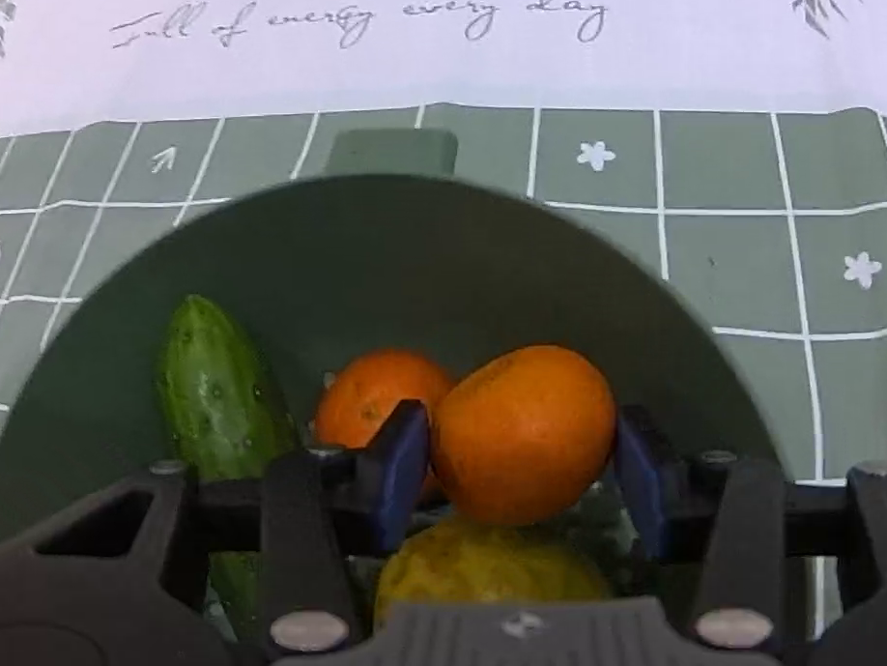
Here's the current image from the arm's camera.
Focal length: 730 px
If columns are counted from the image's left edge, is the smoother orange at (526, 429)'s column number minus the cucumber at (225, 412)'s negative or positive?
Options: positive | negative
positive
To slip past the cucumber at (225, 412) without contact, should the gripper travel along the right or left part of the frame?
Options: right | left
right
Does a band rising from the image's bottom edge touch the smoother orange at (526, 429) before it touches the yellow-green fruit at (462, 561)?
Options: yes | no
no
